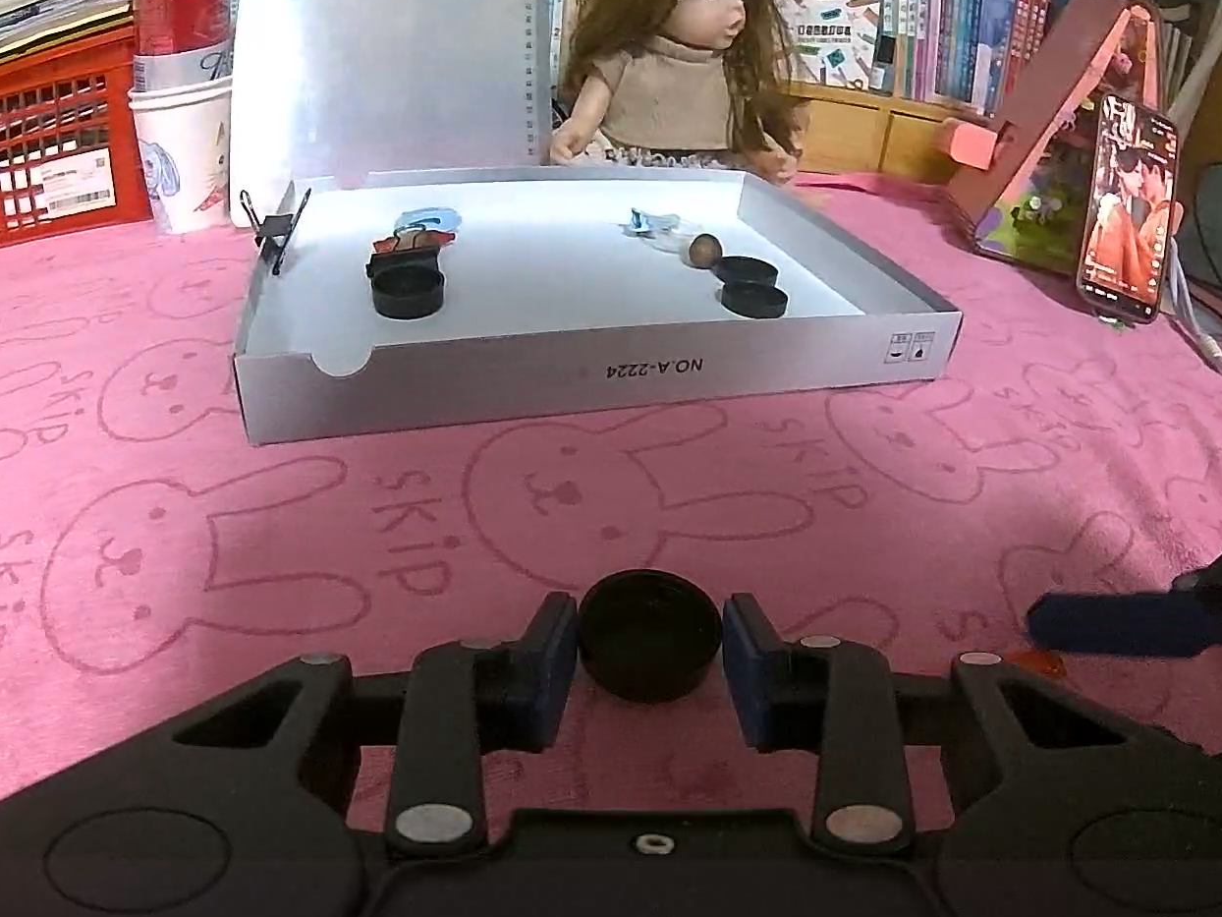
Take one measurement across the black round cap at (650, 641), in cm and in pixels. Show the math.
Physical span ≈ 3.2 cm
Endpoints: (650, 570), (650, 705)
Apparent span = 705 − 570 = 135 px
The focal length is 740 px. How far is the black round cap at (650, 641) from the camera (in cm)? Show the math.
Depth = focal length × physical span / apparent span = 740 × 3.2 / 135 = 17.5 cm
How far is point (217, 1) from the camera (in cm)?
32.8
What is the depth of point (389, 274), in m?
0.320
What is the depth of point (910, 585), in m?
0.214
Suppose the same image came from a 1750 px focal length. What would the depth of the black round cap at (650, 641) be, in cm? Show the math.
Depth = focal length × physical span / apparent span = 1750 × 3.2 / 135 = 41.5 cm
